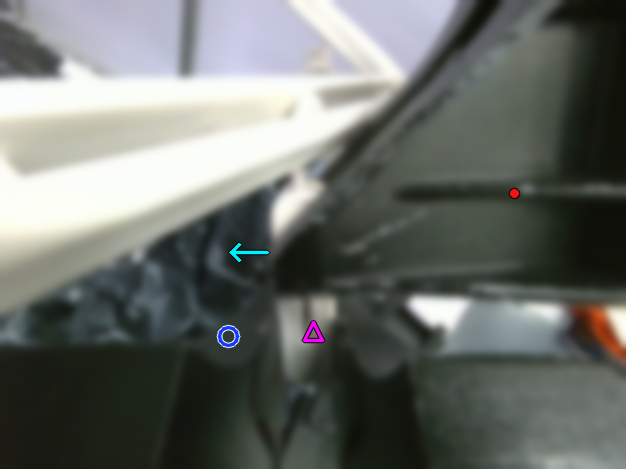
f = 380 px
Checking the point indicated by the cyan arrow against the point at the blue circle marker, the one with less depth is the point at the blue circle marker.
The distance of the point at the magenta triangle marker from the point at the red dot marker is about 2.3in.
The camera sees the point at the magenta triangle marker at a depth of 3.9in.
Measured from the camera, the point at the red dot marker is 3.2in away.
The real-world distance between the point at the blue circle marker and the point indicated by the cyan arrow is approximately 8.4in.
